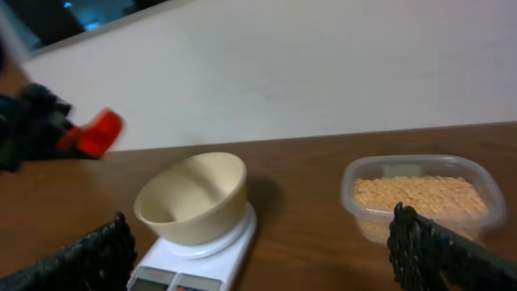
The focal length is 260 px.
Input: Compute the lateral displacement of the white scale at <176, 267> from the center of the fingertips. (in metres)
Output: 0.110 to the left
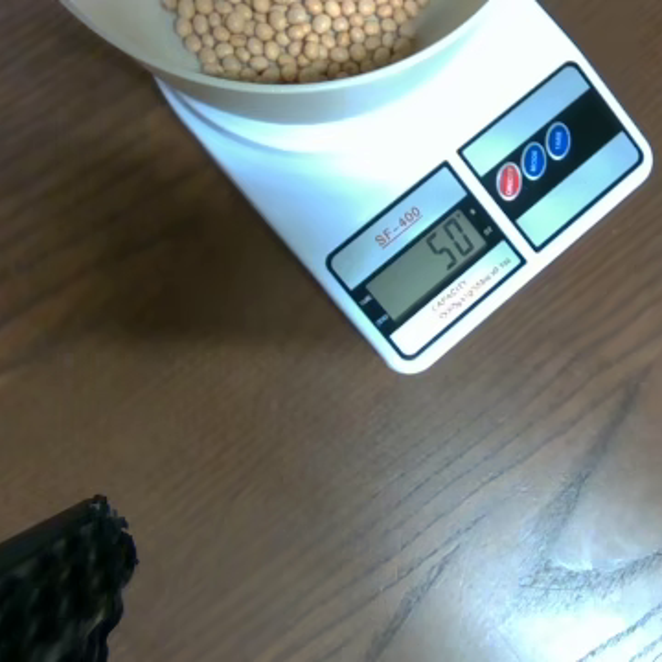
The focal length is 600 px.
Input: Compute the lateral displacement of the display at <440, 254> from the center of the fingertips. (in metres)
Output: 0.015 to the right
